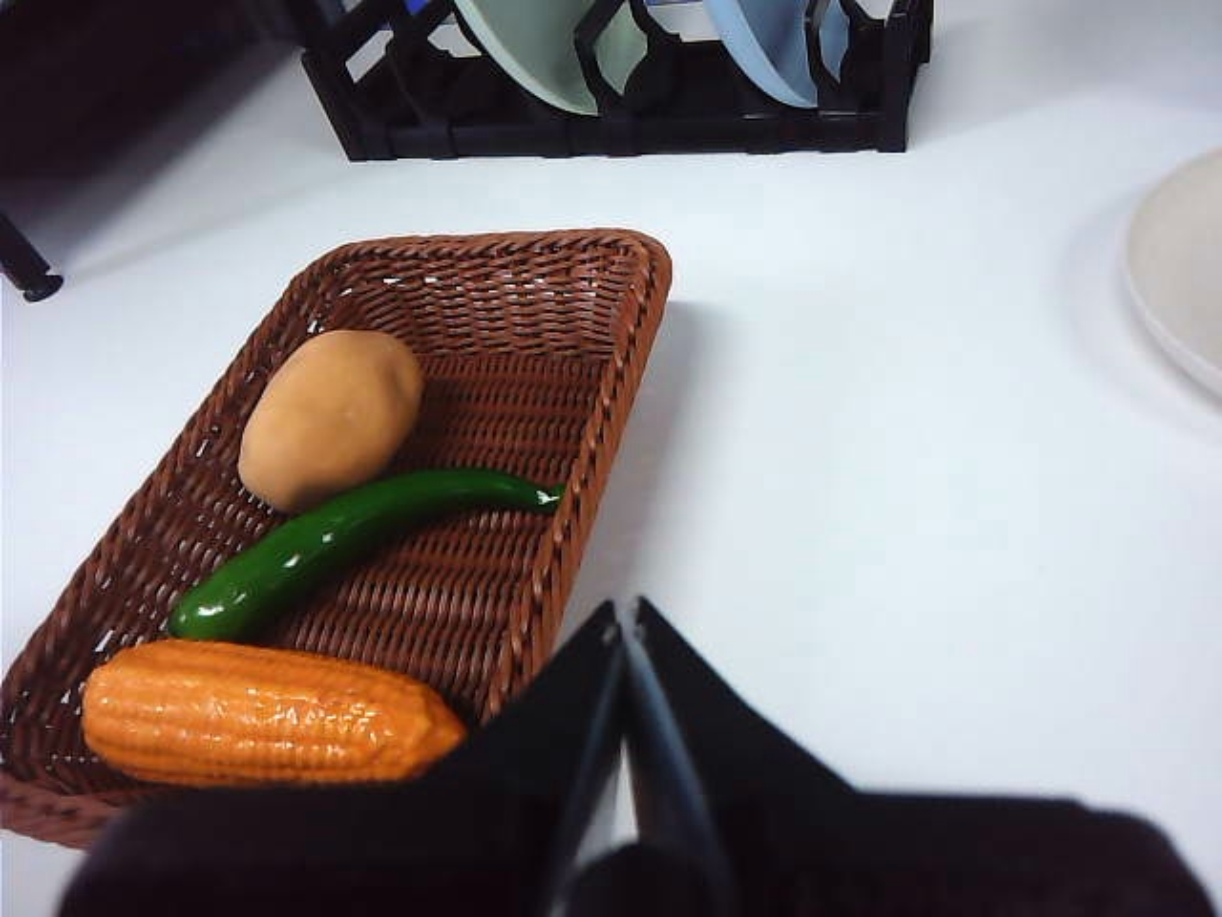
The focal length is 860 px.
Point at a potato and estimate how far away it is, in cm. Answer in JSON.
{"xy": [329, 413], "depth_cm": 34.4}
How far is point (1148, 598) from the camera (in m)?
0.300
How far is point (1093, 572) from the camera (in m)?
0.311
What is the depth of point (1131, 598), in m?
0.301
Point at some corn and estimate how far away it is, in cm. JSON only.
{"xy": [258, 713], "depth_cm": 27.6}
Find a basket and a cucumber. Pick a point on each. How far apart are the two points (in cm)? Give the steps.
Basket: at (608, 392), depth ≈ 33.0 cm
Cucumber: at (335, 545), depth ≈ 34.2 cm
Difference across the image ≈ 12.4 cm
Depth difference = 34.2 - 33.0 = 1.2 cm
Total distance = √(difference across the image² + depth difference²) = √(12.4² + 1.2²) = 12.5 cm
